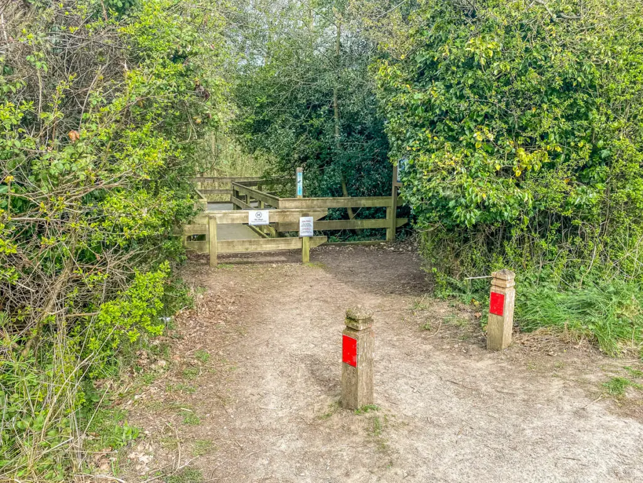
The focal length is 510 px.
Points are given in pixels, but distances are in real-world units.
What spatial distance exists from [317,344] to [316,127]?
6.88 meters

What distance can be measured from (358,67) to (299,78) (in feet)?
4.58

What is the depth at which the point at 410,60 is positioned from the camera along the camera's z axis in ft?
24.5

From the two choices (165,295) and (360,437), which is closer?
(360,437)

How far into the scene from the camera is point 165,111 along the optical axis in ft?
19.3

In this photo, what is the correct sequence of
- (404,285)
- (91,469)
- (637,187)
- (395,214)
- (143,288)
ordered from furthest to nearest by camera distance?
(395,214), (404,285), (637,187), (143,288), (91,469)

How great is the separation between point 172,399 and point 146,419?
0.38 meters

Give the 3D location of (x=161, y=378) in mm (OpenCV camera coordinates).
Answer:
(-1593, 1363, 5035)

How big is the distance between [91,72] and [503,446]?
5218 mm

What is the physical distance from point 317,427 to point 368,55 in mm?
8990

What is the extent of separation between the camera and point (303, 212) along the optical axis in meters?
9.62

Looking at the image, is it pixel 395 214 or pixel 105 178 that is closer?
pixel 105 178

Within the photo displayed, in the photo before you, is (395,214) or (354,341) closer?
(354,341)

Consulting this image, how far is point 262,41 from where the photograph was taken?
40.7ft

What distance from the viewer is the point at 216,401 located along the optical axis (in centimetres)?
464

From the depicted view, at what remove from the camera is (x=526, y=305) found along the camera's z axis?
604cm

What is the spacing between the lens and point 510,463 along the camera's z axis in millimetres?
3623

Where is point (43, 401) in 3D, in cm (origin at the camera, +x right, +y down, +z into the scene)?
(-207, 119, 376)

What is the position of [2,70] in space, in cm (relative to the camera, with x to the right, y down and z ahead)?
(-276, -147, 438)

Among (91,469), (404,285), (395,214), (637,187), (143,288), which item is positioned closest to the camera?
(91,469)

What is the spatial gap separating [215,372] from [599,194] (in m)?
4.92

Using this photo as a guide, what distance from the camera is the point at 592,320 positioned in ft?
18.3

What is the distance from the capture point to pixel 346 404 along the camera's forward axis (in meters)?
4.33
